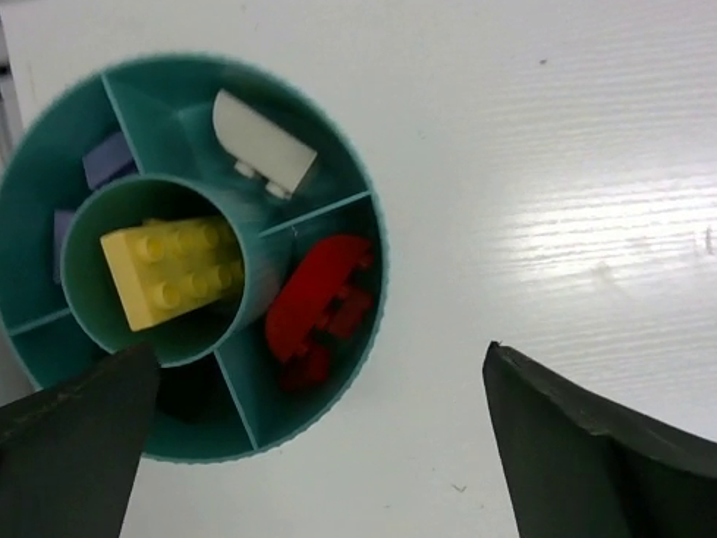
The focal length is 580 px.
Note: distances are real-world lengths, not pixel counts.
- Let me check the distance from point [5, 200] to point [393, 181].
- 17.1 centimeters
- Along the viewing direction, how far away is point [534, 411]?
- 11.3 centimeters
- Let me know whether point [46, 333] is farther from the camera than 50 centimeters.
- No
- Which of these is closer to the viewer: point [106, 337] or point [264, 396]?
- Point [106, 337]
